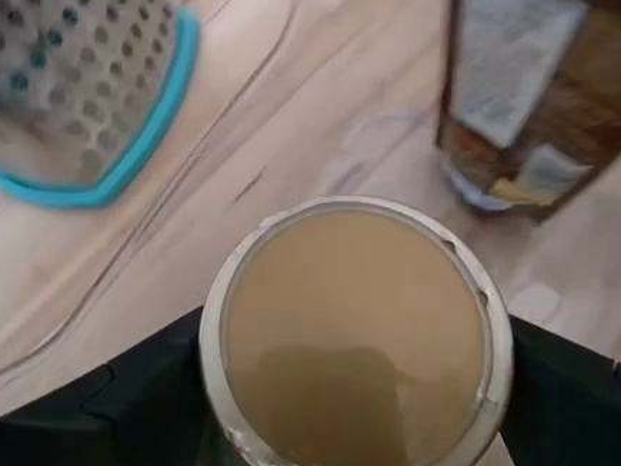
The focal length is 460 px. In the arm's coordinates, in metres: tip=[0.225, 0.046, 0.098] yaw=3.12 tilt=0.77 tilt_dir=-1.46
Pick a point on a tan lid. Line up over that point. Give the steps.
Tan lid: pixel (354, 332)
Where the gripper would land: (349, 330)
Offset right in the picture ≈ 0.002 m
Offset up in the picture ≈ -0.006 m
Picture right, in the arm's axes = (cos(yaw), sin(yaw)) = (cos(3.12), sin(3.12)) = (-1.000, 0.022)
Picture up, in the arm's axes = (-sin(yaw), cos(yaw)) = (-0.022, -1.000)
Move = offset right × picture right + offset up × picture up = 0.002 × (-1.000, 0.022) + (-0.006) × (-0.022, -1.000) = (-0.002, 0.006) m
Target = tip + move = (0.225, 0.046) + (-0.002, 0.006) = (0.223, 0.052) m
Distance to move = √((-0.002)² + 0.006²) = 0.006 m
Lined up before moving (within 0.02 m)? 0.006 < 0.02, so yes
